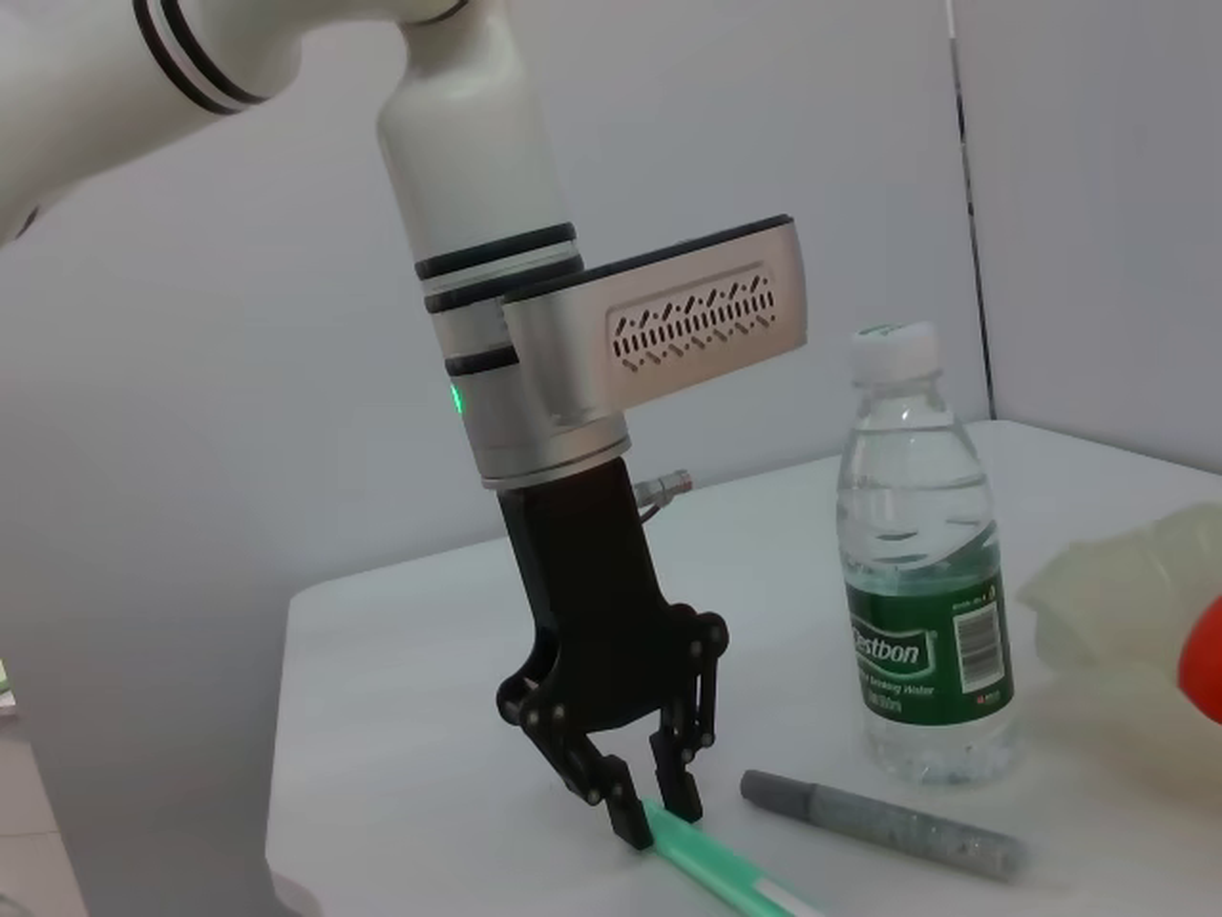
the bottle width (millimeters) ... 61
the bottle estimated length (millimeters) ... 179
